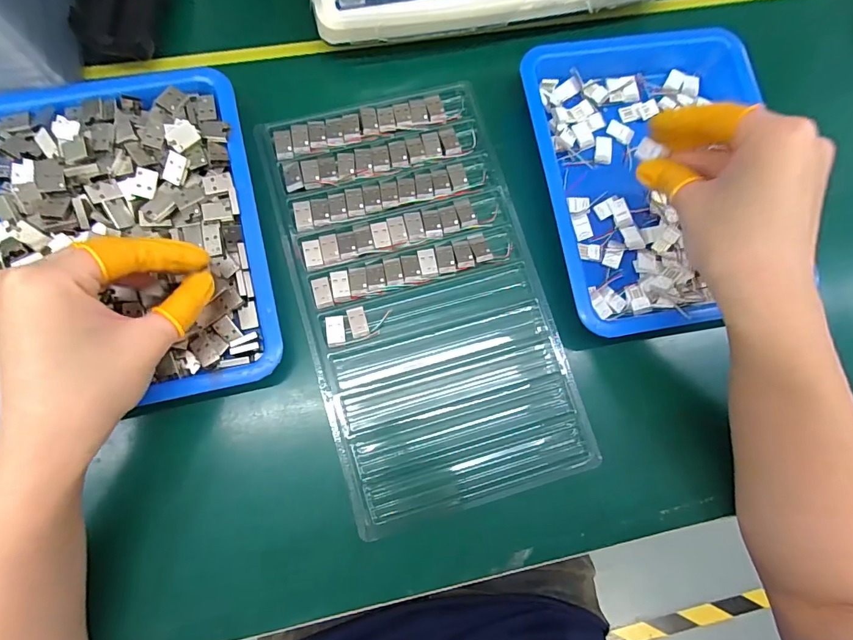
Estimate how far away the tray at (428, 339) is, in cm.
29.4
